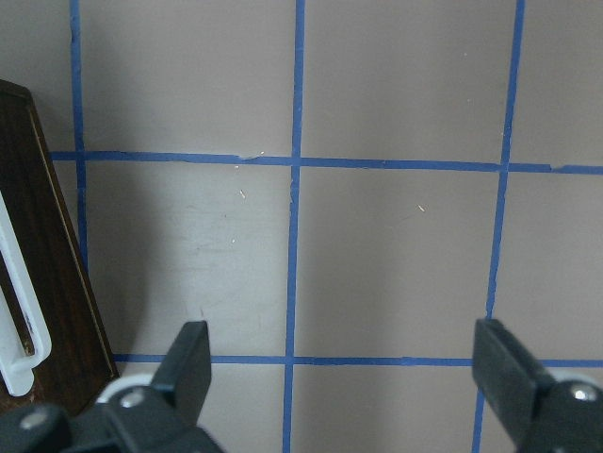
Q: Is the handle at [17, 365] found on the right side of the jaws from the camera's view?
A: no
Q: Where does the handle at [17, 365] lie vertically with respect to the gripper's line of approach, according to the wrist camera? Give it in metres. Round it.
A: From the hand camera's perspective, the handle at [17, 365] is offset from the gripper centerline by 0.10 m down.
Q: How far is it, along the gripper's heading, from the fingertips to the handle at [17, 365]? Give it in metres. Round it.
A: The forward offset of the handle at [17, 365] from the gripper's fingertips along the approach axis is 0.16 m.
